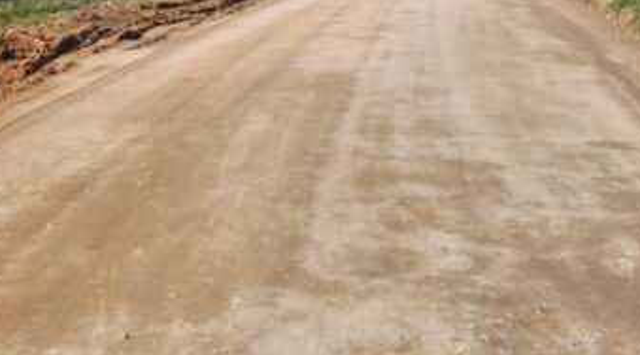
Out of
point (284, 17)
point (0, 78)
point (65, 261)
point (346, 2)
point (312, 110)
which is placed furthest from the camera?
point (346, 2)

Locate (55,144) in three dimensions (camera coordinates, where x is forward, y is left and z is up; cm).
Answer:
(822, 186, 25)

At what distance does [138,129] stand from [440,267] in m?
3.83

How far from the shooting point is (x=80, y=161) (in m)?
7.69

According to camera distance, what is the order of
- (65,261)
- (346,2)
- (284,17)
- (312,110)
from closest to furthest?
(65,261) < (312,110) < (284,17) < (346,2)

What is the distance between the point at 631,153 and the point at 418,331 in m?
3.87

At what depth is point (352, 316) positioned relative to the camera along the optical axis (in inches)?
193

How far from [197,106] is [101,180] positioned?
255 centimetres

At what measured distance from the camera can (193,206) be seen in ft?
21.6

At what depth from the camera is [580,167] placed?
762cm

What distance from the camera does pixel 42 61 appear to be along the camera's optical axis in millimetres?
12458

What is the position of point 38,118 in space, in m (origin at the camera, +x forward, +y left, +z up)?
(9.27, 2.24, 0.49)

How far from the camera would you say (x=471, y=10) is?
66.2 ft

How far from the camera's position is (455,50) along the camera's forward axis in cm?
1384

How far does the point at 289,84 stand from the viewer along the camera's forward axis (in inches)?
427

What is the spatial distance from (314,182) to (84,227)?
1537 millimetres

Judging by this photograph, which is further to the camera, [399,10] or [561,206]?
[399,10]

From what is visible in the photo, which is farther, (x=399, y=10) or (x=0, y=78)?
(x=399, y=10)

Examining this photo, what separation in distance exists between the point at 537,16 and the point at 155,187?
13622mm

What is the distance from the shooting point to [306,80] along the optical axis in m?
11.1

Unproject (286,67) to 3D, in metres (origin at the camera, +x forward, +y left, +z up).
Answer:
(12.03, 0.36, 1.18)

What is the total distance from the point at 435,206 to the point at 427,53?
7034 millimetres

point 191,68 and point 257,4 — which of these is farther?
point 257,4
